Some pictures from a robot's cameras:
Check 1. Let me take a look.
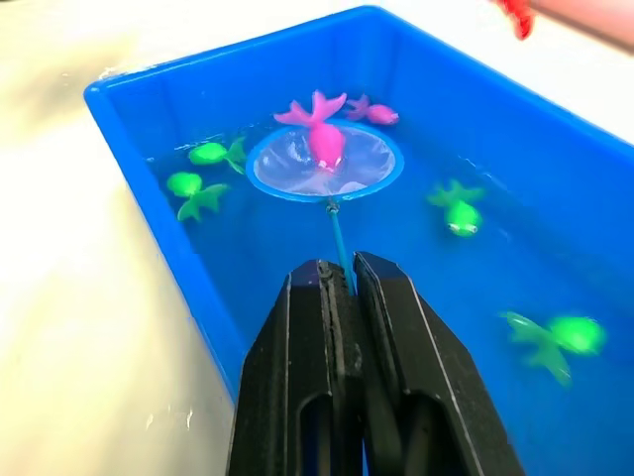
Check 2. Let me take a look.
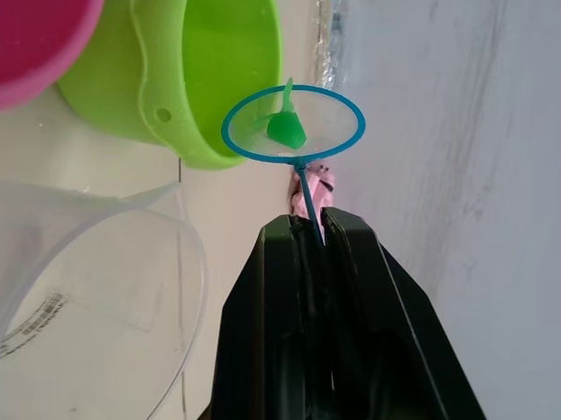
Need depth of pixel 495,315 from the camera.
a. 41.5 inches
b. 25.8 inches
b.
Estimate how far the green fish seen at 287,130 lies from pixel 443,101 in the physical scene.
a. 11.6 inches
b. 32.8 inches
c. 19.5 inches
c.
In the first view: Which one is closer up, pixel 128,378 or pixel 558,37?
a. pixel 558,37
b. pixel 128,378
b.
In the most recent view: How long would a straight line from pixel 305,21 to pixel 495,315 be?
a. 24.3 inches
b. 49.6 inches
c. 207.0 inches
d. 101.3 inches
a.
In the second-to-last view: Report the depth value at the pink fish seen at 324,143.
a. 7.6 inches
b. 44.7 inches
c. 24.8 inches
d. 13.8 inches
a.
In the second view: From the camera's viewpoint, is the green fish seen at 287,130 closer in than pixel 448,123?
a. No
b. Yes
b.
